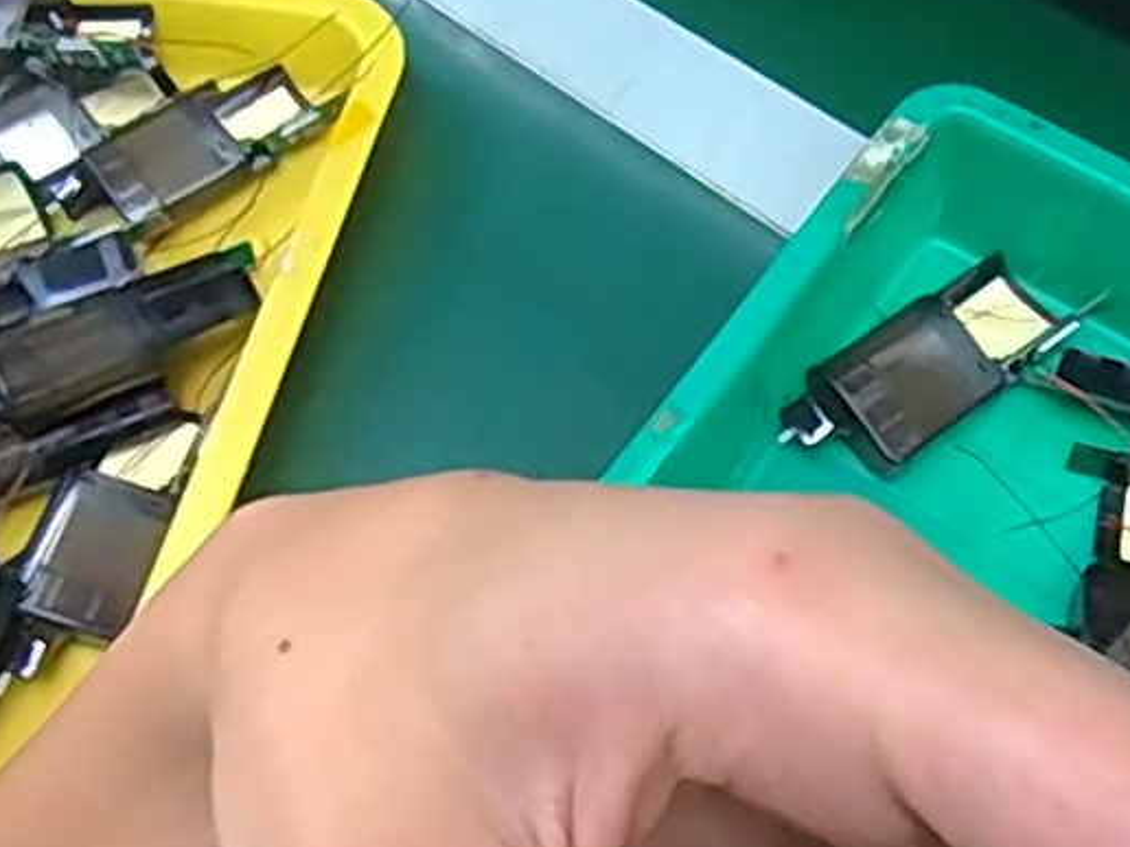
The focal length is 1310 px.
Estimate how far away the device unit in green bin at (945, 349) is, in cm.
37.9
